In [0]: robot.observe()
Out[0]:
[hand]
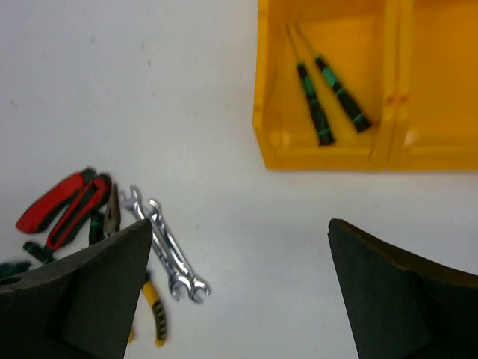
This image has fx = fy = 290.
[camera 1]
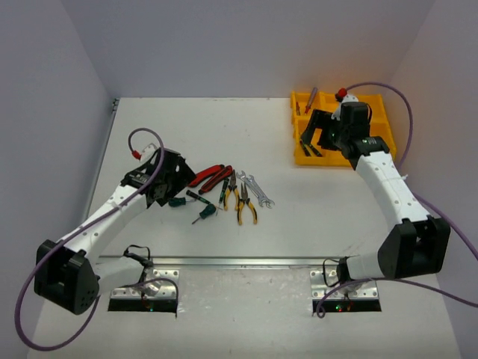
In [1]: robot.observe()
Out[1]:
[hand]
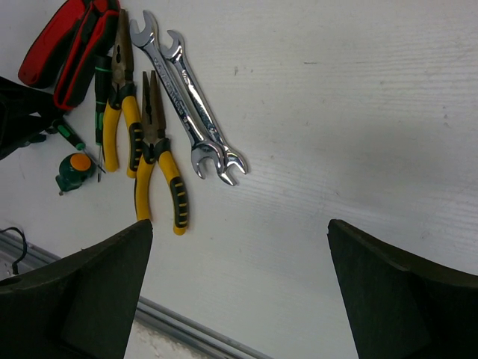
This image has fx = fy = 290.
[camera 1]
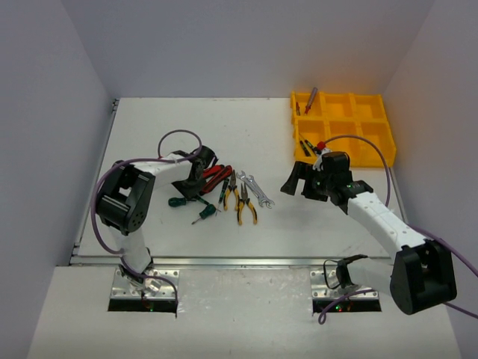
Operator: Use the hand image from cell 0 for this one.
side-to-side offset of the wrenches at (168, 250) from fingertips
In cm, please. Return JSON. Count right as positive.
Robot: {"right_cm": -9.3}
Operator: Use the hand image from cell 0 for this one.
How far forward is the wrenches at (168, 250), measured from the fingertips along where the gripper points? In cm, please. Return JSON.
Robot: {"answer_cm": 10.5}
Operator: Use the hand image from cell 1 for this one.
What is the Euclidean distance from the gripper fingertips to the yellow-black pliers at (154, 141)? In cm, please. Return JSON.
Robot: {"answer_cm": 17.1}
